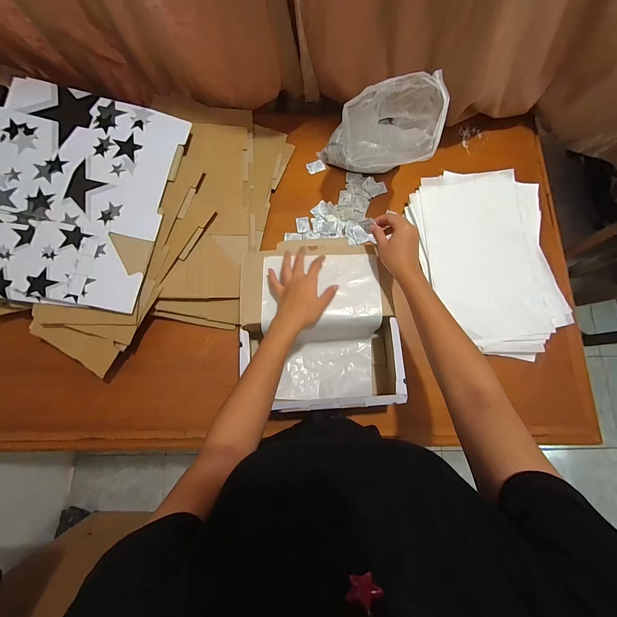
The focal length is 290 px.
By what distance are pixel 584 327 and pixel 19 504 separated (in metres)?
2.828

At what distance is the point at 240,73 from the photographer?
0.614 metres

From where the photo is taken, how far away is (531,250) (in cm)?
62.4

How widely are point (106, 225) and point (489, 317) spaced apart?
0.807 m

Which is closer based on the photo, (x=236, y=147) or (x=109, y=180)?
(x=109, y=180)

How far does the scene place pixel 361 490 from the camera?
44.3 centimetres

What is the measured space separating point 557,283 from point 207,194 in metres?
0.768

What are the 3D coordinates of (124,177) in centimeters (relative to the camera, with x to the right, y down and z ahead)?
(-36.5, -26.0, 56.6)

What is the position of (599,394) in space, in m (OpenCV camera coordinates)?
(1.376, 0.405, 1.347)

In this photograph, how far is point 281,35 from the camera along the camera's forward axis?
0.525 m

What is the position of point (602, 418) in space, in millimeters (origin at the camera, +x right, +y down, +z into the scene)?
(1388, 517, 1345)

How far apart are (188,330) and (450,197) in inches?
25.91

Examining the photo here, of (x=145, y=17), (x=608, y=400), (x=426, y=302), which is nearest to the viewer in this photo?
(x=426, y=302)

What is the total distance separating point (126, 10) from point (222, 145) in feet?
0.781

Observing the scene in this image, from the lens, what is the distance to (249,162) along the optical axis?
65.0 cm

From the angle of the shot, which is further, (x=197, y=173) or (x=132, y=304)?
(x=197, y=173)

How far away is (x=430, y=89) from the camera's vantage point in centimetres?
42.3

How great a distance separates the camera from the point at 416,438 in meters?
0.554

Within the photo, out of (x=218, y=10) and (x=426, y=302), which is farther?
(x=218, y=10)

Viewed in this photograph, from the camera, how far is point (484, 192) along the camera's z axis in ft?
2.151

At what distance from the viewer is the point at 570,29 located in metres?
0.519

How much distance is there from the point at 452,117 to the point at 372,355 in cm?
55.4

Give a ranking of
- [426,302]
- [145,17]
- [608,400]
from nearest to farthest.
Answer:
[426,302] → [145,17] → [608,400]
